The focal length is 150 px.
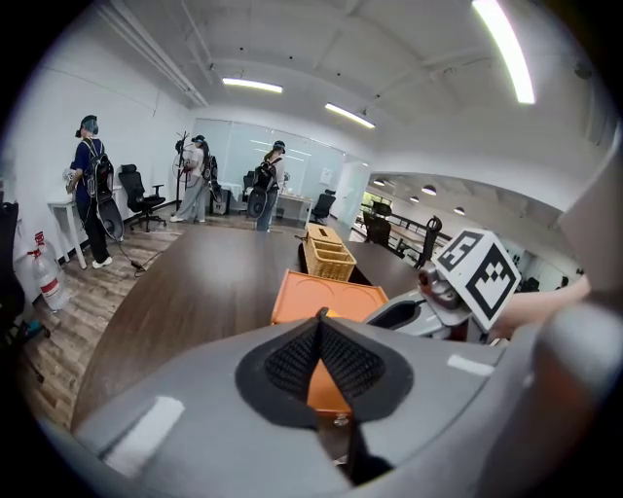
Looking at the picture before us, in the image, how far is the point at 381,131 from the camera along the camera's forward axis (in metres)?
3.656

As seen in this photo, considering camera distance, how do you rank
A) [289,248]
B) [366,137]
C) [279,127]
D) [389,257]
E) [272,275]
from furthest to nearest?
[366,137], [279,127], [389,257], [289,248], [272,275]

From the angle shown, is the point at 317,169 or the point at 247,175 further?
the point at 317,169

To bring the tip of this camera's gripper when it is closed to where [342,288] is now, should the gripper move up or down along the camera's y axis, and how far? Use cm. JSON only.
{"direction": "down", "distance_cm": 3.9}

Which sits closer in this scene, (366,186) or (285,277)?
(285,277)

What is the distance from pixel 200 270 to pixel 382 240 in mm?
1805

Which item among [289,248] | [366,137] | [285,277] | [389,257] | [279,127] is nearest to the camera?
[285,277]

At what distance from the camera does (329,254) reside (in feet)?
1.598

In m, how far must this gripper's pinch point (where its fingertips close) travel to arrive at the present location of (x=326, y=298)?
0.175

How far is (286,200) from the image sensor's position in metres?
3.865

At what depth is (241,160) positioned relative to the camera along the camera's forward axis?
10.263 ft

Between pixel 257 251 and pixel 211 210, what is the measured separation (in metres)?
3.342

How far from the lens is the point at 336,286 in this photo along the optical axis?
0.320 m

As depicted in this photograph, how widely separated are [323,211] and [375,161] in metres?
2.483

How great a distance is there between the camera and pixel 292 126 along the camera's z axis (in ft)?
10.182

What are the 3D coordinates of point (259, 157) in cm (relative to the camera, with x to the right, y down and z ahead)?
(-139.4, -228.6, 322.5)

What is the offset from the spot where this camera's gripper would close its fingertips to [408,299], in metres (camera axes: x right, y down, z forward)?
(0.118, 0.017, 0.061)

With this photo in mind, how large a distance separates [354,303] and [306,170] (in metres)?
4.081

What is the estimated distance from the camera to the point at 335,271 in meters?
0.417

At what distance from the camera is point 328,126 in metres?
3.307

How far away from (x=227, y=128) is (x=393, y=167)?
4.469 meters

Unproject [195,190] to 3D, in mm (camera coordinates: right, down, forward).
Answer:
(-2124, -1019, 2078)

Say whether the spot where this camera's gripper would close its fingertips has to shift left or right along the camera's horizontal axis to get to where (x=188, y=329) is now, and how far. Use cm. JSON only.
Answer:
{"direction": "left", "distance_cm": 23.0}

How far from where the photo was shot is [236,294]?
1.018ft

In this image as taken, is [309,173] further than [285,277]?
Yes

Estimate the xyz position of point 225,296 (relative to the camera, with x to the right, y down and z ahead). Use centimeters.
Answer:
(-20.3, 11.2, 29.3)

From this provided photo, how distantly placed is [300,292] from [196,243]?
0.435 meters
